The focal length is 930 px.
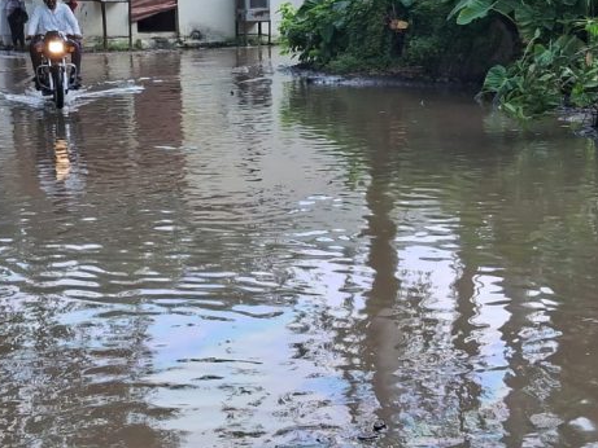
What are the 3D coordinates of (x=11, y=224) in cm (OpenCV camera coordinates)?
(-199, 1, 635)

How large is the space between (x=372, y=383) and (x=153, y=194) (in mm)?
3719

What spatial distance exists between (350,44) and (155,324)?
11828 millimetres

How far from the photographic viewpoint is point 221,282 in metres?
5.19

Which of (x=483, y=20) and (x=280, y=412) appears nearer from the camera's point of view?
(x=280, y=412)

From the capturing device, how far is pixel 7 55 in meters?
21.8

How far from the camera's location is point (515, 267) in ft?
17.9

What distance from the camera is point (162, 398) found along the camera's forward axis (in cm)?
377

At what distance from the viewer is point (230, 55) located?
70.4ft

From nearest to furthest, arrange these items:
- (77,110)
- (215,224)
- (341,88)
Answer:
(215,224) < (77,110) < (341,88)

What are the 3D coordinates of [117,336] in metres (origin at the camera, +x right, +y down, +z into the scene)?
(-0.86, 0.53, 4.40)

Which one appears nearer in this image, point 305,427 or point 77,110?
point 305,427

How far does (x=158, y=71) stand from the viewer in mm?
17379

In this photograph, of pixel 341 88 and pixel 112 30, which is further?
pixel 112 30

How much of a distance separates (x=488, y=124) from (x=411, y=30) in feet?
16.2

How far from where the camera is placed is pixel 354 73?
15306 millimetres

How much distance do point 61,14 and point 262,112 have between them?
9.88 feet

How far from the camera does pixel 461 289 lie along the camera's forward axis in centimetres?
510

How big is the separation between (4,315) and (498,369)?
7.92ft

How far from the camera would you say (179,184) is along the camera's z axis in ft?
25.0

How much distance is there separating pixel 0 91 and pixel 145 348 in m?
11.3

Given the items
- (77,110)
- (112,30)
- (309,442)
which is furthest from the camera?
(112,30)

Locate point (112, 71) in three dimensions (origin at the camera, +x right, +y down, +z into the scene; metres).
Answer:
(-3.53, -2.88, 17.40)
